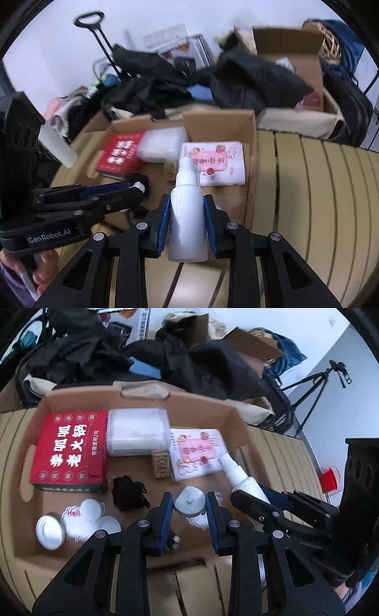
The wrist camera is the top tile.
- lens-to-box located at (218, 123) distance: 228 mm.
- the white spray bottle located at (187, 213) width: 25 mm.
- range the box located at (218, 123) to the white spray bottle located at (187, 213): 170 mm.
